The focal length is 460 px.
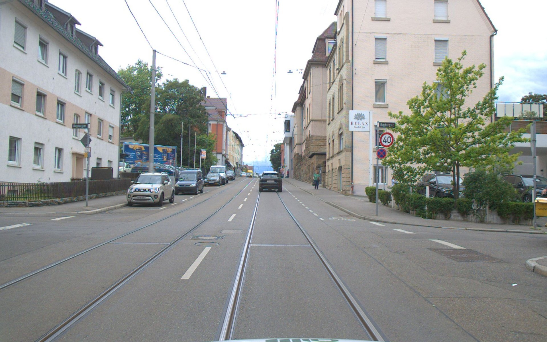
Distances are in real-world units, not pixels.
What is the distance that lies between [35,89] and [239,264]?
22.6 meters

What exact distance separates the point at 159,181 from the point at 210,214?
7799 millimetres

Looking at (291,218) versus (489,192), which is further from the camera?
(489,192)

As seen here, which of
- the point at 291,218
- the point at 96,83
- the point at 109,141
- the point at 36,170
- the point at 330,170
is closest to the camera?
the point at 291,218

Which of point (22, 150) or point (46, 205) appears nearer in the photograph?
point (46, 205)

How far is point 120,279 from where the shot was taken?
259 inches

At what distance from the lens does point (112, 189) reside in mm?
26732

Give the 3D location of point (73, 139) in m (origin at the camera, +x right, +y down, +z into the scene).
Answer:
(-13.67, -1.84, 30.73)

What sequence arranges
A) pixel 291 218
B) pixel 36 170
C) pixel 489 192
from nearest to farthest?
pixel 291 218, pixel 489 192, pixel 36 170

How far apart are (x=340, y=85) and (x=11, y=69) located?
77.6 ft

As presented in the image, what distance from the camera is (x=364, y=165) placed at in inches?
1374

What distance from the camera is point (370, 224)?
15.7m

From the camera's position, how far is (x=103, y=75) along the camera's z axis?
36.3 metres

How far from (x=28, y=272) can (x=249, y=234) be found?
18.3 feet

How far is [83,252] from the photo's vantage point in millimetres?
8856

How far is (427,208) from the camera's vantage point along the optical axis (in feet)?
60.5

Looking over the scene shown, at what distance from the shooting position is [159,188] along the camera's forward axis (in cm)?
2200

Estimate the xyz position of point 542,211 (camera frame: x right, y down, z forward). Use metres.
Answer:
(6.38, 0.98, 11.09)

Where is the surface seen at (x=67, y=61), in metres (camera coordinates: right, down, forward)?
(-13.57, -6.53, 29.65)

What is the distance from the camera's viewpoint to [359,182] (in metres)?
34.8

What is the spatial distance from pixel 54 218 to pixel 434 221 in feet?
43.3

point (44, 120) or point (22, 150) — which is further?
point (44, 120)

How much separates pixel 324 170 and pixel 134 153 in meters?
30.3
